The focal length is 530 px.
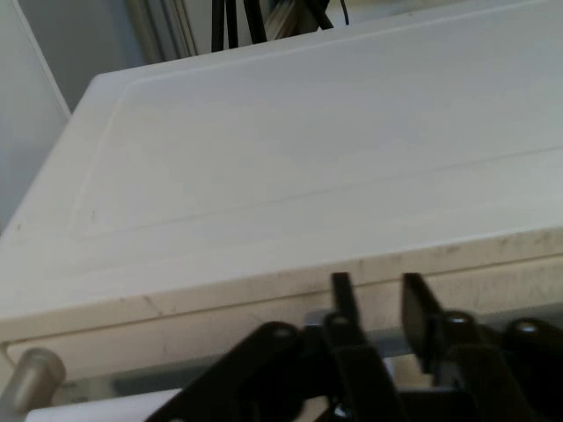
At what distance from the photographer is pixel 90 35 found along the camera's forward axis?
87.8cm

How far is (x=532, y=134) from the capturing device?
29.2cm

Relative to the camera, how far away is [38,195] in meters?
0.343

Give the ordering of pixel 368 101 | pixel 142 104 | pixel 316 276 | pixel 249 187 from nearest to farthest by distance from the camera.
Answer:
1. pixel 316 276
2. pixel 249 187
3. pixel 368 101
4. pixel 142 104

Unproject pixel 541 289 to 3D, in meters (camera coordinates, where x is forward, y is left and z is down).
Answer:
(0.249, -0.120, 0.037)

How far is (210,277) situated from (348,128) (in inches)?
5.70

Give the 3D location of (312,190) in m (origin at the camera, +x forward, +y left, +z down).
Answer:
(0.289, -0.017, -0.011)

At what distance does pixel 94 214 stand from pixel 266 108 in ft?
0.476

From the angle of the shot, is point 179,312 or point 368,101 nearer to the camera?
point 179,312

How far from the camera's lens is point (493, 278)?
0.805 ft

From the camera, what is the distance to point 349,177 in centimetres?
29.3

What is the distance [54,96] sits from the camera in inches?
29.65

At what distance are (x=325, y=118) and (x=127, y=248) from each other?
0.517 feet

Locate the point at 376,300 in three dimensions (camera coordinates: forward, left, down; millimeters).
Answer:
(251, -44, 42)

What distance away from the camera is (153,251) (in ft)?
0.892

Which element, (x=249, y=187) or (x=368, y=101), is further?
(x=368, y=101)

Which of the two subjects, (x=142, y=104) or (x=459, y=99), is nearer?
(x=459, y=99)

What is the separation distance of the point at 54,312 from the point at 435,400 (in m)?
0.197

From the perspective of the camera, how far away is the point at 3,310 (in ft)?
0.839

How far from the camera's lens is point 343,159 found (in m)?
0.309

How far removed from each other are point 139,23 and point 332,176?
33.71 inches

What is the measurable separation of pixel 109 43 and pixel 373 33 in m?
0.624

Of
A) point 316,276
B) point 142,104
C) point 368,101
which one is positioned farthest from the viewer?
point 142,104
